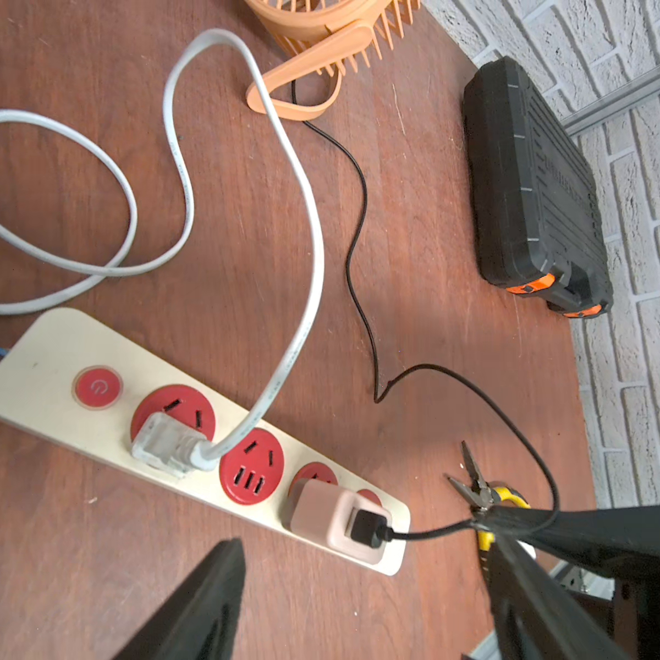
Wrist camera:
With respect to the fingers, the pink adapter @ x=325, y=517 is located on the left.
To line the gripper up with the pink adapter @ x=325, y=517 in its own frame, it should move 2.1 cm left and 6.5 cm down.
